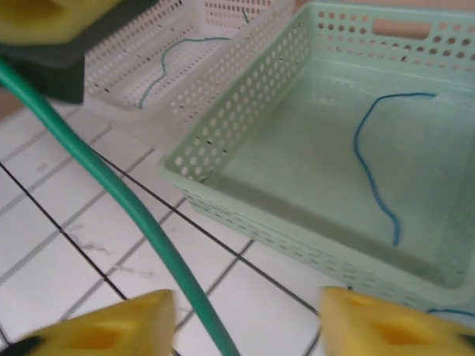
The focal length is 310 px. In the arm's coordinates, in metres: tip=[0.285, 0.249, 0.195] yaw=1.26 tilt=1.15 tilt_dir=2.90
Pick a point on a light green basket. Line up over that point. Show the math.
Light green basket: pixel (266, 164)
Where the gripper would land: below the image
Offset right in the image ≈ -0.001 m
Offset up in the image ≈ 0.223 m
Image right, in the arm's axes = (cos(yaw), sin(yaw)) = (cos(1.26), sin(1.26)) = (0.306, 0.952)
Image up, in the arm's axes = (-sin(yaw), cos(yaw)) = (-0.952, 0.306)
Move = offset right · image right + offset up · image up = -0.001 · (0.306, 0.952) + 0.223 · (-0.952, 0.306) = (-0.213, 0.067) m
New position = tip + move = (0.285, 0.249) + (-0.213, 0.067) = (0.072, 0.316) m
Distance to move = √((-0.213)² + 0.067²) = 0.223 m
Already lined up (within 0.02 m)? 0.223 ≥ 0.02, so no
